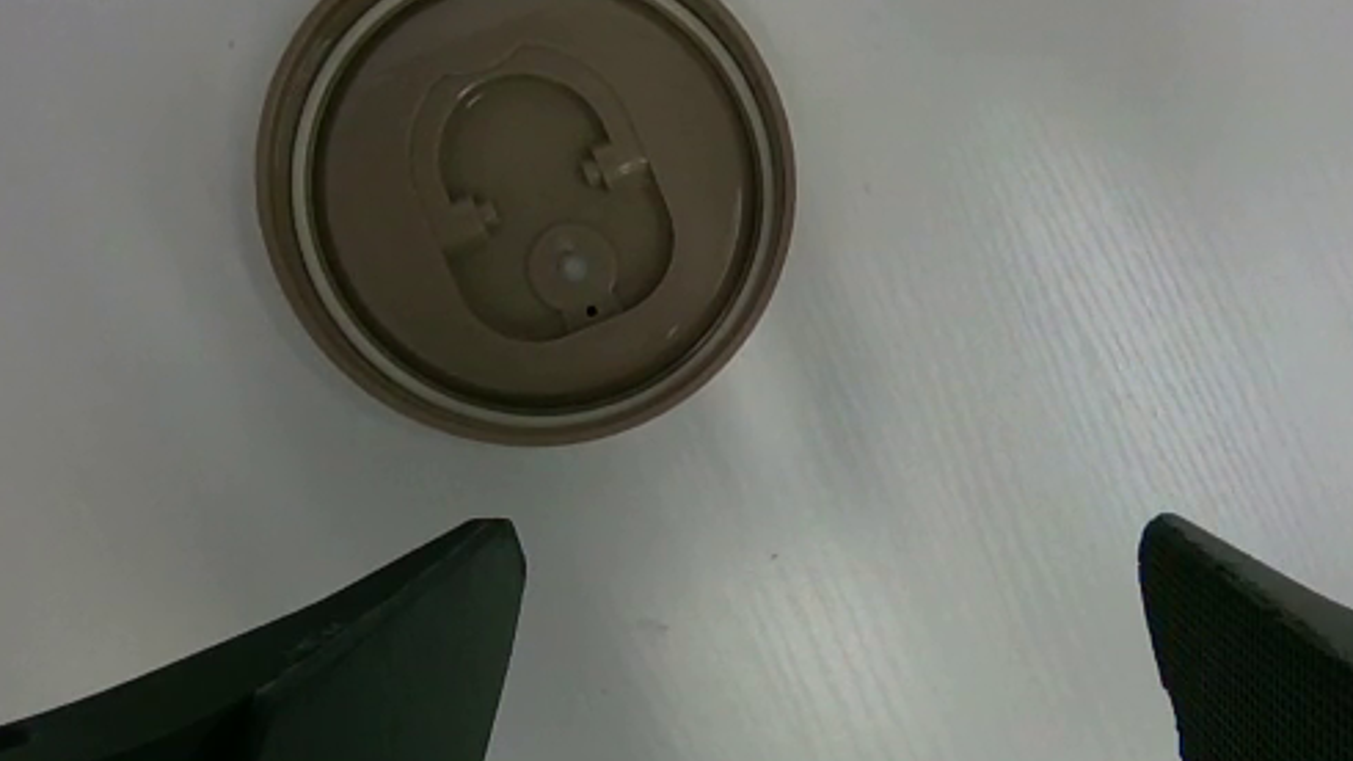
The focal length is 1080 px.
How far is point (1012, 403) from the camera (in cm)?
27.5
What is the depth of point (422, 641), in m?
0.116
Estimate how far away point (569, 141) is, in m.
0.249
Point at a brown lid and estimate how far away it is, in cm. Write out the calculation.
Location: (527, 150)
Opposite edges: (260, 180), (792, 180)
Apparent size = 792 - 260 = 532 px
True size: about 11.8 cm
Depth = focal length * true size / apparent size = 1080 * 11.8 / 532 = 24.0 cm
